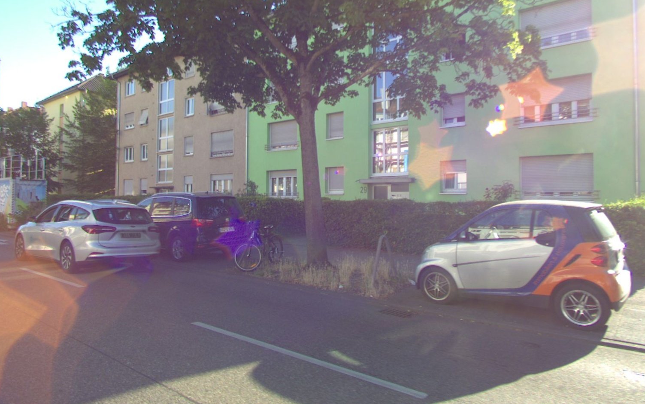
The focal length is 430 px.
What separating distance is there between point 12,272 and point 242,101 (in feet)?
23.6

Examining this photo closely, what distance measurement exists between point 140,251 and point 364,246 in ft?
21.5

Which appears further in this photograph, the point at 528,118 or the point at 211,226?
the point at 528,118

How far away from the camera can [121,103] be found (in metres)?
35.3

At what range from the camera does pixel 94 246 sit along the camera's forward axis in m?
7.58

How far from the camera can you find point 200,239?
10119 mm

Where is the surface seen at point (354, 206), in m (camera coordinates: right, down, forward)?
(0.92, 0.12, 12.79)

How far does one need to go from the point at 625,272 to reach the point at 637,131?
11.8 m

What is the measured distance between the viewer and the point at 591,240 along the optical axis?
556 centimetres

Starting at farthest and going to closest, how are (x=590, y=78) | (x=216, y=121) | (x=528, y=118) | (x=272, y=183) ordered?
(x=216, y=121) > (x=272, y=183) > (x=528, y=118) > (x=590, y=78)

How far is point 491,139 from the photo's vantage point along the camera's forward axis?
56.9ft

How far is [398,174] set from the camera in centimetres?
2006

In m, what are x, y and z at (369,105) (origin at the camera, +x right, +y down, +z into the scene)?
(2.23, -4.50, 20.73)

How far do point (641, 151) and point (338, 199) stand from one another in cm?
1177

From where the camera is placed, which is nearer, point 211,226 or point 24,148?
point 211,226

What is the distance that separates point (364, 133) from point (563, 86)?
8140 millimetres

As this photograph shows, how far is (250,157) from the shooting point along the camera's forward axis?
25406 mm

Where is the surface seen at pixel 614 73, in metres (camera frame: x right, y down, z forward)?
(9.70, -4.20, 15.07)

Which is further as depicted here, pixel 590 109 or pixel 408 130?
pixel 408 130

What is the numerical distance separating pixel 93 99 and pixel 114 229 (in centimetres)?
4008

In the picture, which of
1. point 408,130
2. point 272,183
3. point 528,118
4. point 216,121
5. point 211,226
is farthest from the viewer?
point 216,121

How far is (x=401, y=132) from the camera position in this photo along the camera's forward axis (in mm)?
19981

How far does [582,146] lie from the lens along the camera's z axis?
1559cm
